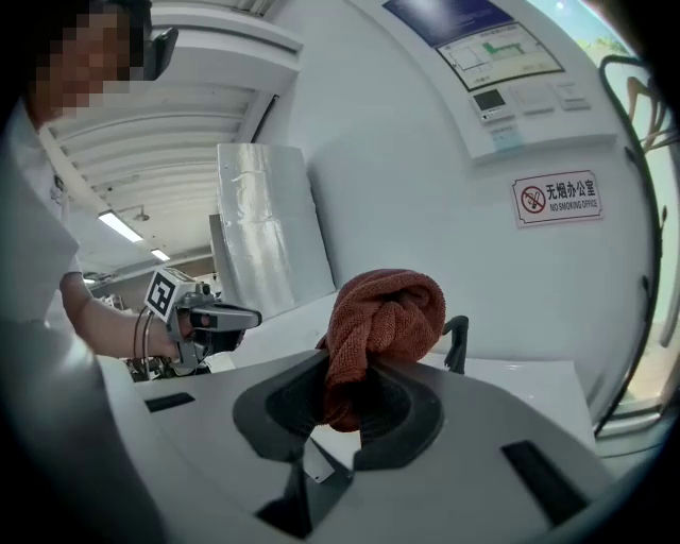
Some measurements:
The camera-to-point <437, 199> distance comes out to 37.5 cm.
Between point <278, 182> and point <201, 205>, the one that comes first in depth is point <278, 182>.
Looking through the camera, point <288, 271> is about 58.0 cm away.
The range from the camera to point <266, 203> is 53.7 cm.
